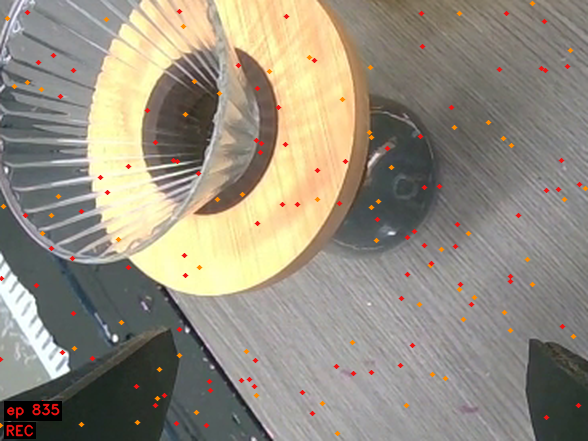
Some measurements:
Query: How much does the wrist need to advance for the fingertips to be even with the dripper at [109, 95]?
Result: Approximately 126 mm.
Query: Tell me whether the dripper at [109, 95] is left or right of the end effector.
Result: Left.
